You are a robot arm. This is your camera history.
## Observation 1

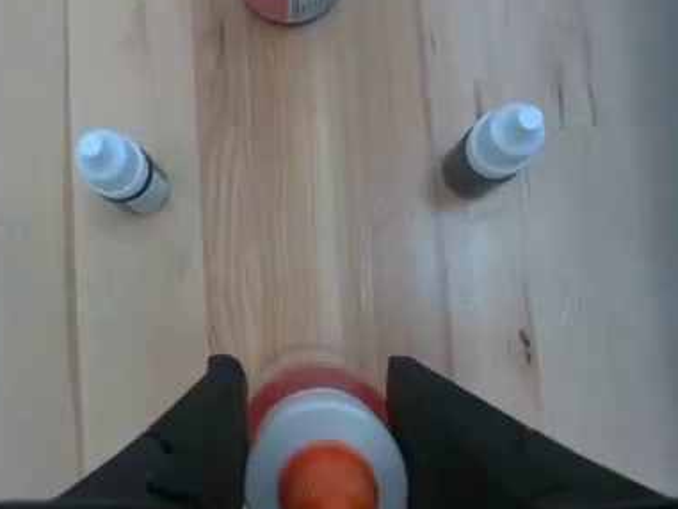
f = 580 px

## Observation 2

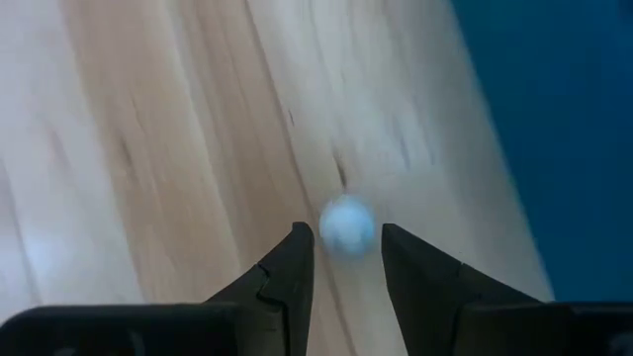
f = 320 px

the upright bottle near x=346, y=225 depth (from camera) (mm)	123
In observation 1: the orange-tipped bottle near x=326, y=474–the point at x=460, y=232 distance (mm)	128
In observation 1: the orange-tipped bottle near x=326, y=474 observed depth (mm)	83
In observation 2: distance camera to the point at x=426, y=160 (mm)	127
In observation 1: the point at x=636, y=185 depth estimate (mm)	205
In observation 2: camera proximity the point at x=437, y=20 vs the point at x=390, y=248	point at x=390, y=248
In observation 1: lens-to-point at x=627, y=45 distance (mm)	211
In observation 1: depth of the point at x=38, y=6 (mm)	195
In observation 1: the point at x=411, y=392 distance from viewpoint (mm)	92
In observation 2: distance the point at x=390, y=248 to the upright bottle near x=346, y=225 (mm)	31
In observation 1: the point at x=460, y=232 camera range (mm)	199
